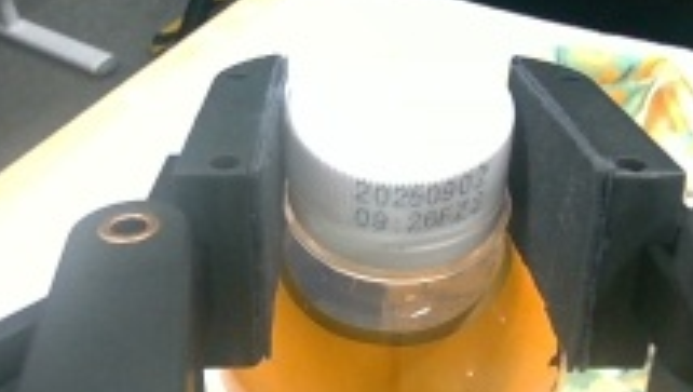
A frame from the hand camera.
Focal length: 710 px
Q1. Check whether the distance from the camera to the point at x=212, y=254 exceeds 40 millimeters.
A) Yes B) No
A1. A)

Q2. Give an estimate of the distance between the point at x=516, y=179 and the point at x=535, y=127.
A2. 11 millimeters

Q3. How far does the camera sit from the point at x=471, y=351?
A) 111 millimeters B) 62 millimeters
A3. A)

